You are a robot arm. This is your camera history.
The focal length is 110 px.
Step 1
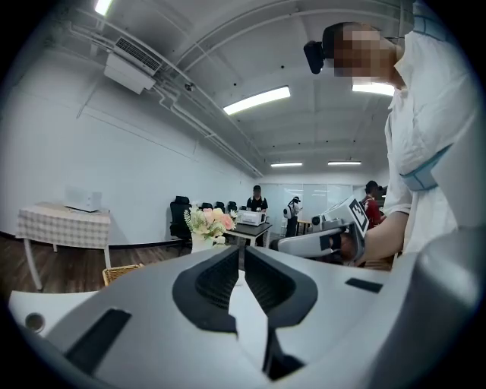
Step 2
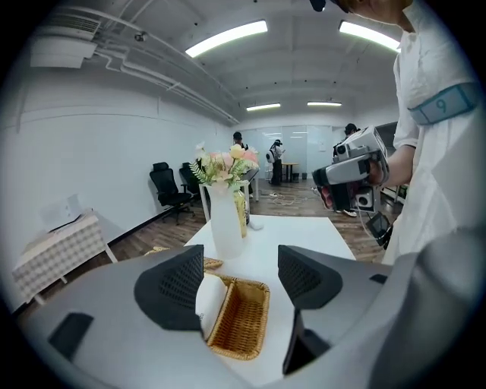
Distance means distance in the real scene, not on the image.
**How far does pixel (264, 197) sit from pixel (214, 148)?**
They're about 8.6 ft apart.

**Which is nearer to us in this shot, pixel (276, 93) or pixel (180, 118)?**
It looks like pixel (180, 118) is nearer.

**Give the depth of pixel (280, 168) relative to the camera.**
About 13.2 ft.

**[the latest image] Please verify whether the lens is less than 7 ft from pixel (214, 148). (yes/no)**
No

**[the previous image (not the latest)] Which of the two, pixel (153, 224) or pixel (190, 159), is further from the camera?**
pixel (190, 159)

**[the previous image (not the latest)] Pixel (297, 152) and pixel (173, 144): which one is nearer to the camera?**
Pixel (173, 144) is closer.

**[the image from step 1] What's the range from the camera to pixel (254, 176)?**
It's about 19.8 ft away.

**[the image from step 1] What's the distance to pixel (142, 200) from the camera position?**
Depth: 5.8 ft.

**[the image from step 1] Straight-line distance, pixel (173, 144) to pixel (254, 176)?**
I get 14.3 ft.

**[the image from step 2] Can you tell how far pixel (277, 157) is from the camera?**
Roughly 12.2 ft.

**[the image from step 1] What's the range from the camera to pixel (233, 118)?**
Close to 10.4 ft.

